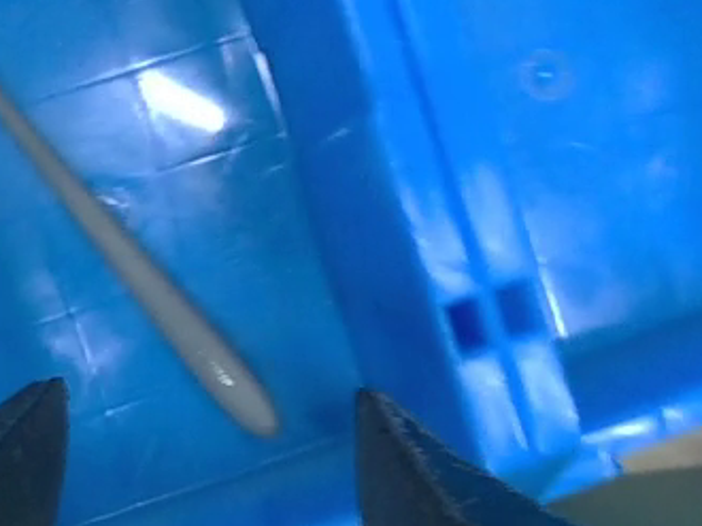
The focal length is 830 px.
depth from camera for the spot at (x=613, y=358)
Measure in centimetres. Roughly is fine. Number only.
28
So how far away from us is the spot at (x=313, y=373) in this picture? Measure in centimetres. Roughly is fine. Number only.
28
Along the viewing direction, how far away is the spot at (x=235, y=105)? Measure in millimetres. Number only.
267
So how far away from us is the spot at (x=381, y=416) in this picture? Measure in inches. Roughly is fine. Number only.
5
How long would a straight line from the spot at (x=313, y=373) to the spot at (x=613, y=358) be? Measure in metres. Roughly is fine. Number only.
0.10
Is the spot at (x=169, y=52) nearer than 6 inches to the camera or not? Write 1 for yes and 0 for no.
0
